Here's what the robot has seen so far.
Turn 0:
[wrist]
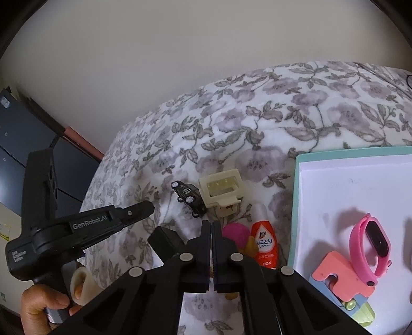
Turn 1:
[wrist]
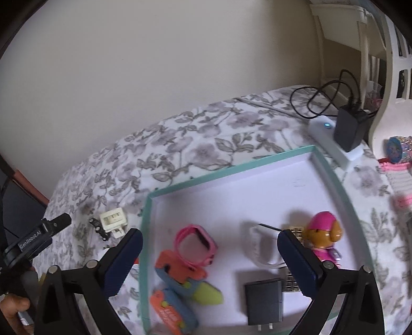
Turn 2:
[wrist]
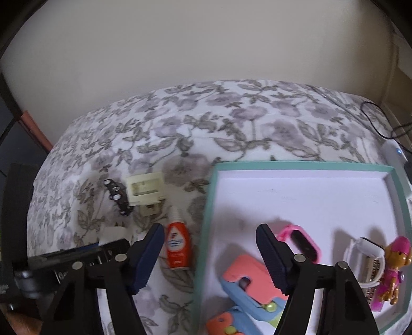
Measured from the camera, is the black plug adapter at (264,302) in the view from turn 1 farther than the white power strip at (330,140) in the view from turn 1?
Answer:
No
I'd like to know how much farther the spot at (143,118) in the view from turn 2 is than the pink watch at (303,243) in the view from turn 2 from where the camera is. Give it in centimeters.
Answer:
23.8 centimeters
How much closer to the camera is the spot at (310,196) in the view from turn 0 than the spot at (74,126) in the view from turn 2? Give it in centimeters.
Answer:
40.4 centimeters
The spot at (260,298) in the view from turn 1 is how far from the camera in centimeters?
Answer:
11.5 centimeters
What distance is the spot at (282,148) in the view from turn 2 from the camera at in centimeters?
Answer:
21.4 centimeters
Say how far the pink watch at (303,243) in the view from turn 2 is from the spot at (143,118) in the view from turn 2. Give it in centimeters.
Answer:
39.1 centimeters
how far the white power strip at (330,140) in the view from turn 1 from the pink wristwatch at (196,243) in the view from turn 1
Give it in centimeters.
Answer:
26.6 centimeters
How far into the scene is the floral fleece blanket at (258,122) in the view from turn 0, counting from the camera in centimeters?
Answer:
25.0 centimeters
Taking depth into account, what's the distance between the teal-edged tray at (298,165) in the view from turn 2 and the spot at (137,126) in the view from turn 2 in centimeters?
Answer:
33.3 centimeters
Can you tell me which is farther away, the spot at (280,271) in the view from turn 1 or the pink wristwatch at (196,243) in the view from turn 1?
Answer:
The pink wristwatch at (196,243) in the view from turn 1
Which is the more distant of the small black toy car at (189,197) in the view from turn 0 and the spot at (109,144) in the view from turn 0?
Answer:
The spot at (109,144) in the view from turn 0
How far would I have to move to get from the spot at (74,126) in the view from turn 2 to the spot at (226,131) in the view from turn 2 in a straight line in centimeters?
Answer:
71.6 centimeters
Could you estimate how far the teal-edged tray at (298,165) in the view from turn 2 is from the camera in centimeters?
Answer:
16.9 centimeters
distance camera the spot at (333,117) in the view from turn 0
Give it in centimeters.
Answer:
17.6 centimeters
